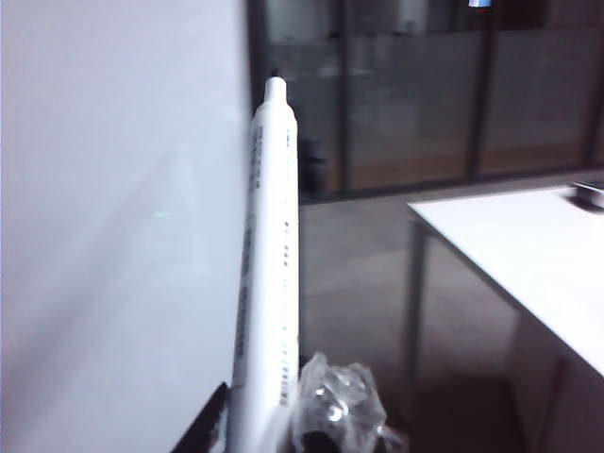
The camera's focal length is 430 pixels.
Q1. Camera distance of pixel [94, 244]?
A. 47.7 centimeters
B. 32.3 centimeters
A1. B

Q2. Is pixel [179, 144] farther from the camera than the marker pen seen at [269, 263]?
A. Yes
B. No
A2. A

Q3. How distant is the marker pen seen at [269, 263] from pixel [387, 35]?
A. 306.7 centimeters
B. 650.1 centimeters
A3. A

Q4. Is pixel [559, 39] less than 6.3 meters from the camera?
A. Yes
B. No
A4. A

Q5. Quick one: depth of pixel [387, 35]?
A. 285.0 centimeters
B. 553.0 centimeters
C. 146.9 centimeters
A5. A

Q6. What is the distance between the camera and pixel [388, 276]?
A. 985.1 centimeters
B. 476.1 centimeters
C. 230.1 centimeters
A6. C

